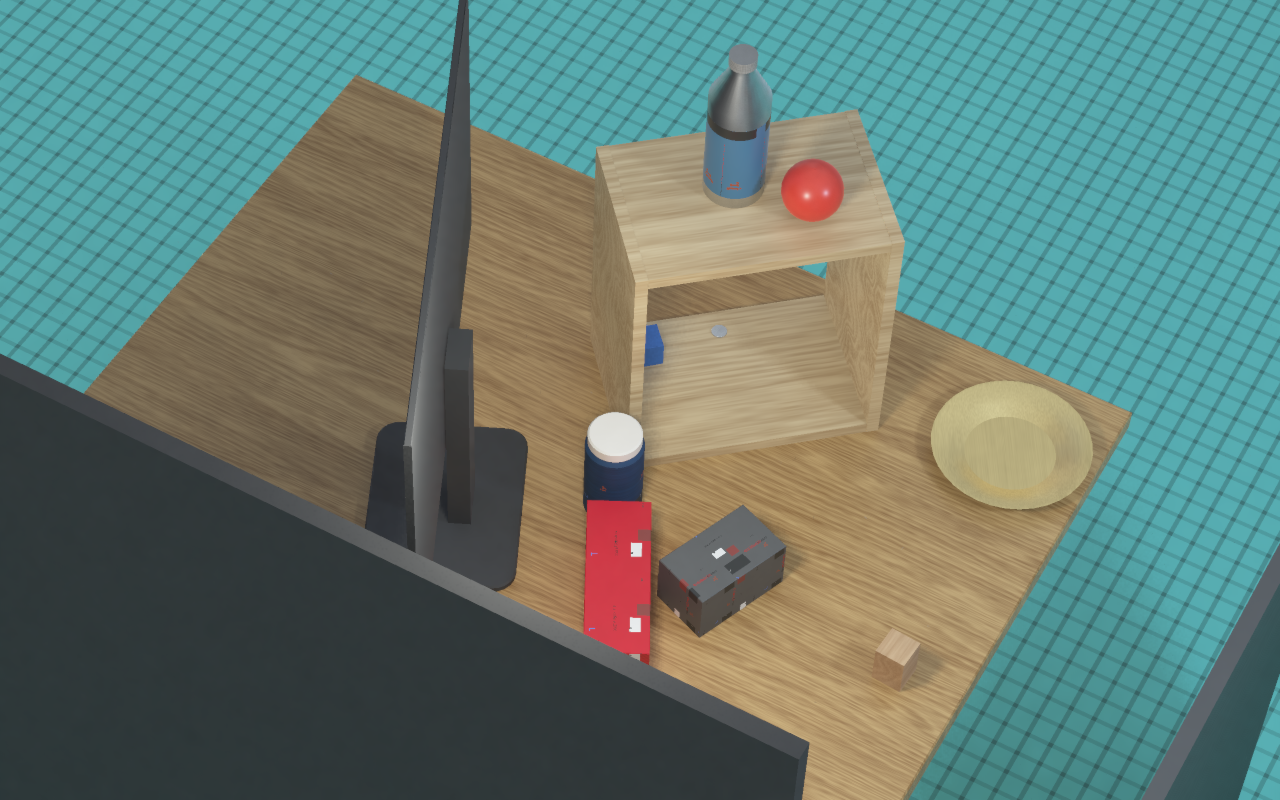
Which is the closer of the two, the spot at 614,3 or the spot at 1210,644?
the spot at 1210,644
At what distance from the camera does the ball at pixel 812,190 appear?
3.45 metres
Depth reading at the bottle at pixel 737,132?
3.42 metres
